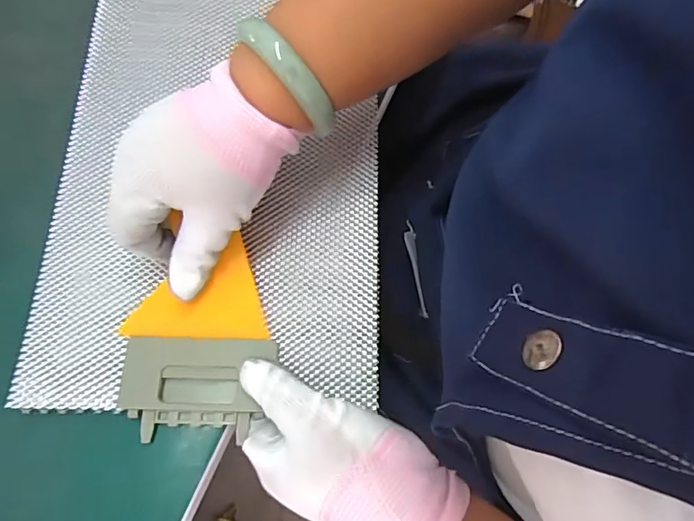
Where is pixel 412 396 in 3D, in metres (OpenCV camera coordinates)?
(0.046, 0.095, 0.351)

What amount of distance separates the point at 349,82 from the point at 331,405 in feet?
0.549

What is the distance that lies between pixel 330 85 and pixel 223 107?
2.20 inches

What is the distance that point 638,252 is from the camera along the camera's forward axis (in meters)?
0.152

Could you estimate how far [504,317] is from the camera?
182mm

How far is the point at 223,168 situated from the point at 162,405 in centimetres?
13.5

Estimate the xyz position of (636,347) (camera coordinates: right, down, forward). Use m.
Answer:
(0.083, 0.025, 0.141)

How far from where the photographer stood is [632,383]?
0.451ft

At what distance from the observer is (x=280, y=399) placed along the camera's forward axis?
0.848ft

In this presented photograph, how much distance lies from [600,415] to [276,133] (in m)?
0.194

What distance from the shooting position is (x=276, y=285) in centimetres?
30.6

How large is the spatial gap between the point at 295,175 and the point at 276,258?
55mm

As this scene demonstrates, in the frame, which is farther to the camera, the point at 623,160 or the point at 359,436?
the point at 359,436

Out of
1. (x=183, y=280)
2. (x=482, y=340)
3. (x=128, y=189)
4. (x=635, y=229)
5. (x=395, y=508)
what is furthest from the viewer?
(x=183, y=280)

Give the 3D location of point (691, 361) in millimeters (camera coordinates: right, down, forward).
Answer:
(89, 26, 127)

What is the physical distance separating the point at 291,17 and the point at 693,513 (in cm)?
25.0

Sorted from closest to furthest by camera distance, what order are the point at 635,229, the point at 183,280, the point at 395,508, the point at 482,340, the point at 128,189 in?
the point at 635,229 → the point at 482,340 → the point at 395,508 → the point at 128,189 → the point at 183,280

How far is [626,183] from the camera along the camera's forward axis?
159mm

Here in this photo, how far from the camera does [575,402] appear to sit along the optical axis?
0.149 m

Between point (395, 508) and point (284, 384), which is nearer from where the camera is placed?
point (395, 508)

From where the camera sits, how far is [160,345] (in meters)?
0.289

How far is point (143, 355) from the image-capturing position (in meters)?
0.287

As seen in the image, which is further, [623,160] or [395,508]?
[395,508]
